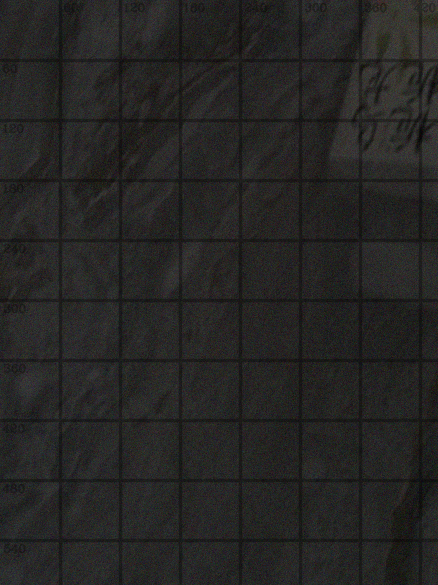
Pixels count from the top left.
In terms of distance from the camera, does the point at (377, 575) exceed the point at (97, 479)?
No
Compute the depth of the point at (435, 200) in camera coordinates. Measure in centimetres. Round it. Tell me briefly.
Somewhere near 25cm.
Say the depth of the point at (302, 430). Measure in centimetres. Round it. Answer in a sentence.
The camera is 27cm from the point at (302, 430).
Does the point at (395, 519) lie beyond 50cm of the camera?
No
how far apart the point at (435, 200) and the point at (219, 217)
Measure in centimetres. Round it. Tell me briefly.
Best guess: 11cm.
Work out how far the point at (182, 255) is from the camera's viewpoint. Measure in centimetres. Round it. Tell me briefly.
Depth: 32cm.
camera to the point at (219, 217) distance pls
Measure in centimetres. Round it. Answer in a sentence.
It's 31cm away.
